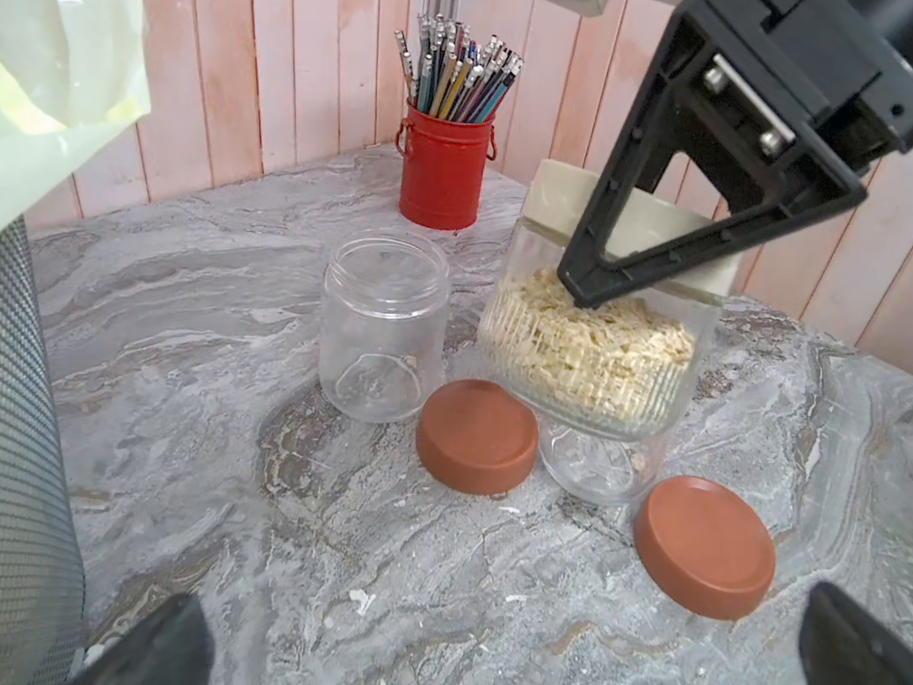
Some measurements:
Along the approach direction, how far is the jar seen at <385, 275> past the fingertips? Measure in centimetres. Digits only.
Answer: 26.8
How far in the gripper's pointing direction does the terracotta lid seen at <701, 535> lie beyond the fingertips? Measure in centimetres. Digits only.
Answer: 18.9
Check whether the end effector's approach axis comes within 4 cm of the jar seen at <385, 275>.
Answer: no
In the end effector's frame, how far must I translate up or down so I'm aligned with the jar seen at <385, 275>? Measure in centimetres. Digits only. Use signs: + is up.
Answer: -7.7
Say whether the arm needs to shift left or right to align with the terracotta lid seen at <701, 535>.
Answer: right
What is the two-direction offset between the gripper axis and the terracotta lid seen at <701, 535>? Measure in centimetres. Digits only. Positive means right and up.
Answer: (11.7, -20.1)
